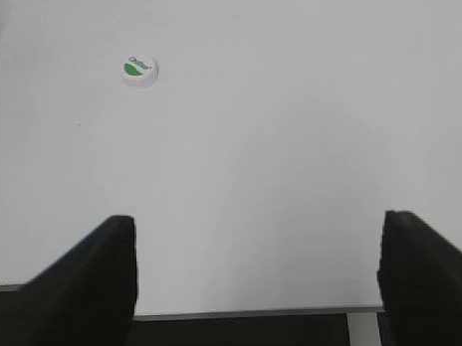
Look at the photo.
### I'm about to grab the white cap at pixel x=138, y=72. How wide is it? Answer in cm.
3.1 centimetres

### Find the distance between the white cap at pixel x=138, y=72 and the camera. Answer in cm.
44.4 centimetres

